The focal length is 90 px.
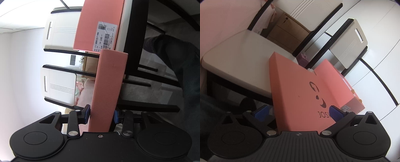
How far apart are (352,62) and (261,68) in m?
0.745

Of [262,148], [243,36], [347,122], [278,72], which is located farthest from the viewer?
[243,36]

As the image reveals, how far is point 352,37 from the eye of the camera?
0.554 metres

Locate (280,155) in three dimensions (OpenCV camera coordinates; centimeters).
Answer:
(-1.0, 3.9, 3.9)

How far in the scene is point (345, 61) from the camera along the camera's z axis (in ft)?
2.242

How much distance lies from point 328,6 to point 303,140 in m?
0.637

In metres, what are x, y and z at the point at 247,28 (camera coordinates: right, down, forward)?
(-0.276, -0.301, 0.385)

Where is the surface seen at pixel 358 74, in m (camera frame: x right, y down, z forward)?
(0.505, -0.073, 0.674)

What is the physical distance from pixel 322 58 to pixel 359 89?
640 millimetres

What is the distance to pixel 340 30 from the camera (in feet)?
1.670

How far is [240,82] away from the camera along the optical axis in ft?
0.603

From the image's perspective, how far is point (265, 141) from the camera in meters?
0.050

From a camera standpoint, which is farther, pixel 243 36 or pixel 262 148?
pixel 243 36

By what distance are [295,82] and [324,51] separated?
0.422 m

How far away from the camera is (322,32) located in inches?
53.48

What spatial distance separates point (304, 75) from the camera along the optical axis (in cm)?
35.7

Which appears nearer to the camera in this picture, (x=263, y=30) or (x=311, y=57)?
(x=263, y=30)

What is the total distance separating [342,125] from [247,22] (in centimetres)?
48.7

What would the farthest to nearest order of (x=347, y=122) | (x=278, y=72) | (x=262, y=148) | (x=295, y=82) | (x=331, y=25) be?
(x=331, y=25)
(x=295, y=82)
(x=278, y=72)
(x=347, y=122)
(x=262, y=148)

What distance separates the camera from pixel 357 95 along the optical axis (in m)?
0.622

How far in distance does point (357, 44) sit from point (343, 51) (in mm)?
163

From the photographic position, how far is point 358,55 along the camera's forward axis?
680mm
